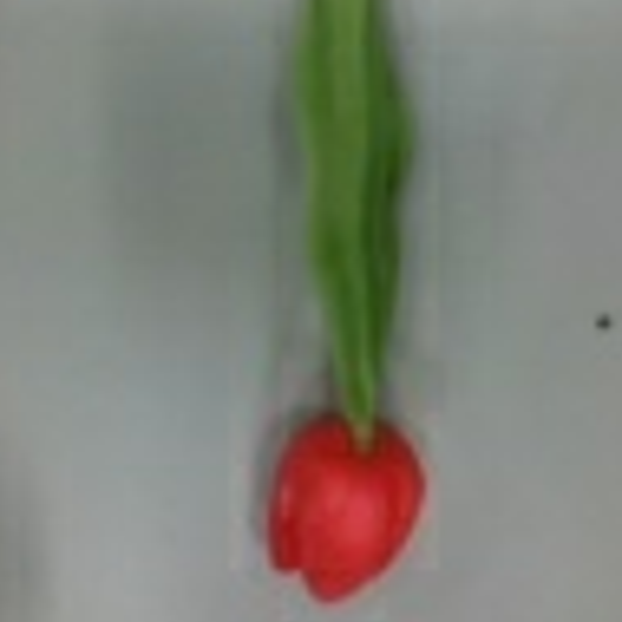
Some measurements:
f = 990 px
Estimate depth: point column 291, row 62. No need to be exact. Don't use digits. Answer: Twenty-one centimetres
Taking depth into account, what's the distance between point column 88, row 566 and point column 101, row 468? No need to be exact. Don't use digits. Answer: Three centimetres
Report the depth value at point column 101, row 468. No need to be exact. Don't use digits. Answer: Twenty-five centimetres
